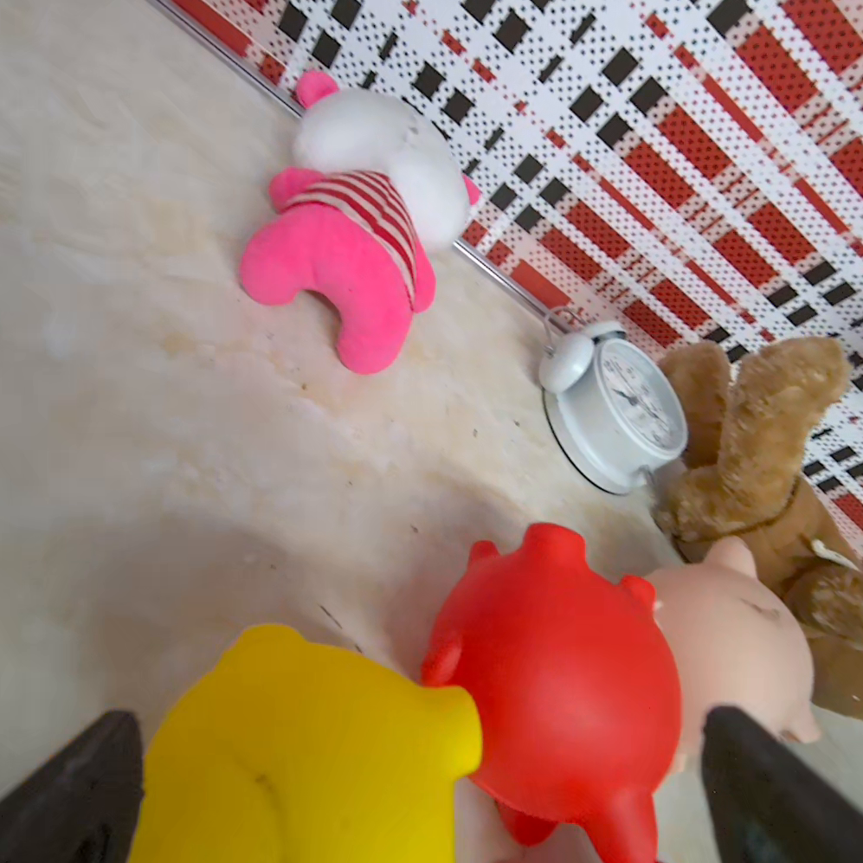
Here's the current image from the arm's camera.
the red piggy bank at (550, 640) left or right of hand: right
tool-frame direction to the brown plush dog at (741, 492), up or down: down
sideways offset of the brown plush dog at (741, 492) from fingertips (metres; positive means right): 0.240
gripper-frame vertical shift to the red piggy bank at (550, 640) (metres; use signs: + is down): 0.098
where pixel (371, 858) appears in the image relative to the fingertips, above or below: below
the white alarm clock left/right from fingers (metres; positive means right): 0.144
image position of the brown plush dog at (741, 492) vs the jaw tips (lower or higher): higher
